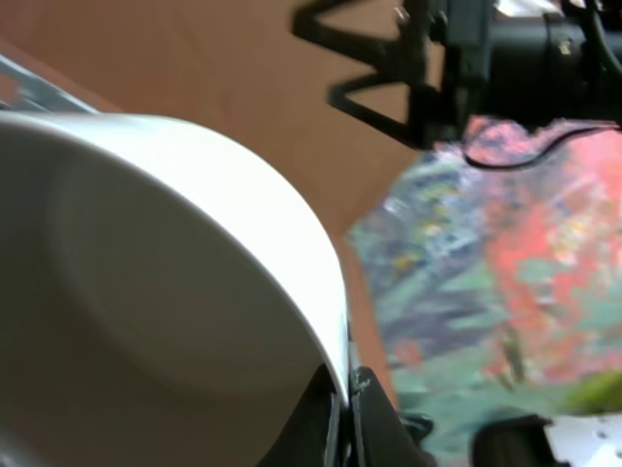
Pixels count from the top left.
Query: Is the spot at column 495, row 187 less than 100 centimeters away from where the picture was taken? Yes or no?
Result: yes
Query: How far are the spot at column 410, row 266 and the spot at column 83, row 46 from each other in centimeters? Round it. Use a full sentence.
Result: The real-world distance between the spot at column 410, row 266 and the spot at column 83, row 46 is approximately 71 centimeters.
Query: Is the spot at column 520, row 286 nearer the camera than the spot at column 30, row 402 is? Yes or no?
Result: no
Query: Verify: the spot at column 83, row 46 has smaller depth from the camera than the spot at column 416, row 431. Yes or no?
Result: no
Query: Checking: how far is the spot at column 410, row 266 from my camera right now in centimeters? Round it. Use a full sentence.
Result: The distance from the camera to the spot at column 410, row 266 is 92 centimeters.
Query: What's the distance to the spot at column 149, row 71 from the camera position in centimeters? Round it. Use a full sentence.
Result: From the lens, the spot at column 149, row 71 is about 66 centimeters away.
